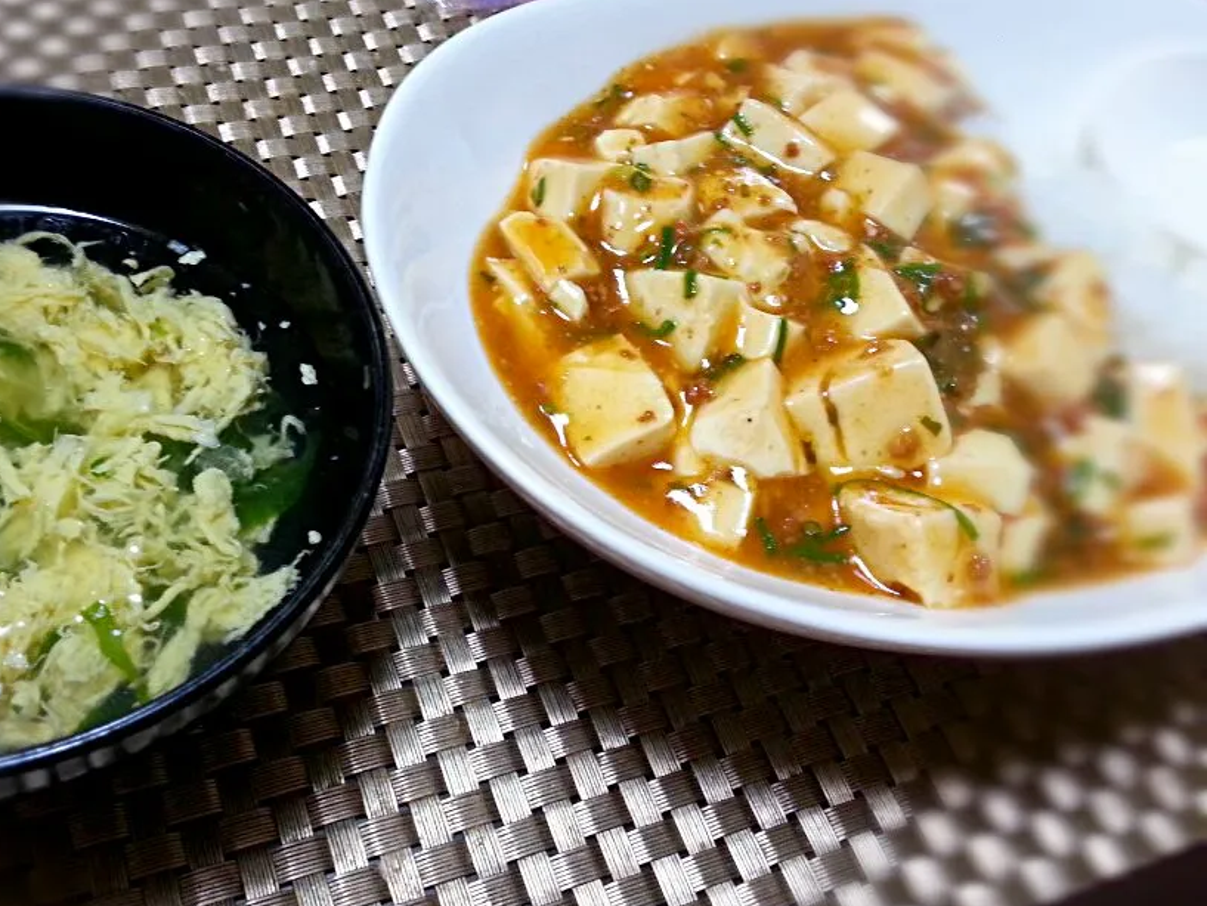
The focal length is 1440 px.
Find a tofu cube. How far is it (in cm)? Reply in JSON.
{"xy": [925, 544], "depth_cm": 19.2}
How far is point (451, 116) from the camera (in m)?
0.228
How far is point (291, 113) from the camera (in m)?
0.257
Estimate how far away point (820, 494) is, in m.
0.205
